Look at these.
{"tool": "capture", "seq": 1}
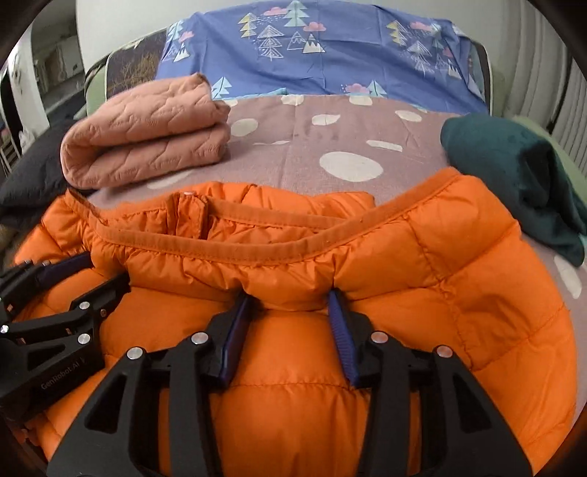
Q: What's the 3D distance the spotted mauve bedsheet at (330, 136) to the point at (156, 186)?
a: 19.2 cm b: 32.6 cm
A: b
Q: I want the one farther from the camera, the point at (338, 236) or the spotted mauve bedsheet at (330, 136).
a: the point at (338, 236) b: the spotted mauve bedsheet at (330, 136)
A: b
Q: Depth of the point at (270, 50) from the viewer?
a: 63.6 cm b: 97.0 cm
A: a
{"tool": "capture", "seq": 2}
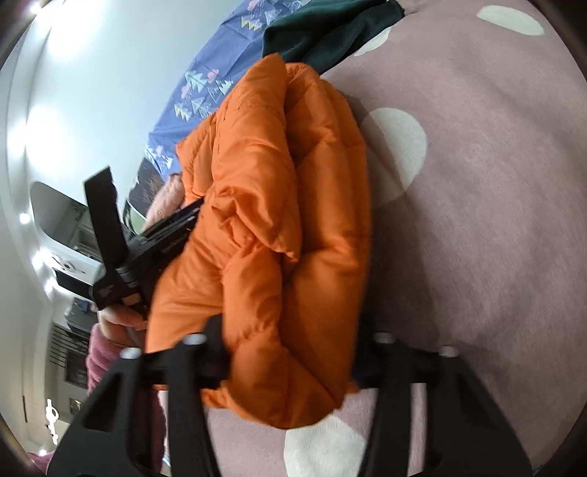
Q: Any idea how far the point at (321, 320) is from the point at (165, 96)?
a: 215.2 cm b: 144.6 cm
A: b
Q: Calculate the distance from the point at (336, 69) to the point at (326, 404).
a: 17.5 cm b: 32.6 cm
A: b
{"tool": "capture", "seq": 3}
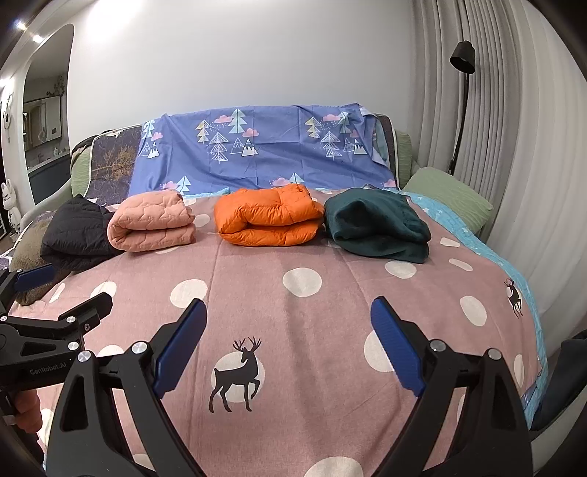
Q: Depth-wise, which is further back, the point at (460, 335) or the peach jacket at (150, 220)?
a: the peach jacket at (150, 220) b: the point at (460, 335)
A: a
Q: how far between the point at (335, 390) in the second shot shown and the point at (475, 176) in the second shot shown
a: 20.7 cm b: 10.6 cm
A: b
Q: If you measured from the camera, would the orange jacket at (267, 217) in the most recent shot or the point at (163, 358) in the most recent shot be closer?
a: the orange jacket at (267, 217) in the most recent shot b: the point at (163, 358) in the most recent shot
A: b
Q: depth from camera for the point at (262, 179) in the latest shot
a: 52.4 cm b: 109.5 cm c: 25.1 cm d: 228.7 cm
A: b
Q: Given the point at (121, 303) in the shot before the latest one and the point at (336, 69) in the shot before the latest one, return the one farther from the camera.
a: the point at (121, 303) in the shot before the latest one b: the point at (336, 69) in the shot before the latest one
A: b
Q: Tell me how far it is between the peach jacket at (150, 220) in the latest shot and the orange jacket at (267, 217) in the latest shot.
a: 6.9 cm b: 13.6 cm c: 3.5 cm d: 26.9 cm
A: d
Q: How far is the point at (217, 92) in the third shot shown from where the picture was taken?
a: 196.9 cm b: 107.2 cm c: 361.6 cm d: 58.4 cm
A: b
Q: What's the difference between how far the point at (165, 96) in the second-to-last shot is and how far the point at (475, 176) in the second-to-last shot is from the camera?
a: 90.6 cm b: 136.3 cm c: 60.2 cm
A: a
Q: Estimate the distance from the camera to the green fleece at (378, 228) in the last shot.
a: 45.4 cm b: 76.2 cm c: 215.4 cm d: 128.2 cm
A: a
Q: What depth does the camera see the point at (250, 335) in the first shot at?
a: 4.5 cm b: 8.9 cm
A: b
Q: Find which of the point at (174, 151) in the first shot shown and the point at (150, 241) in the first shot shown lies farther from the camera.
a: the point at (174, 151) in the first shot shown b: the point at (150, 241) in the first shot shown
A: a
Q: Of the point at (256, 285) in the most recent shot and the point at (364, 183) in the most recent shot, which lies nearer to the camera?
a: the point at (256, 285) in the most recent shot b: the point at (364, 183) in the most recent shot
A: a
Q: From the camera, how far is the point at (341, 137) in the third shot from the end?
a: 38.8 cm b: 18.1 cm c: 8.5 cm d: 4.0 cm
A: a
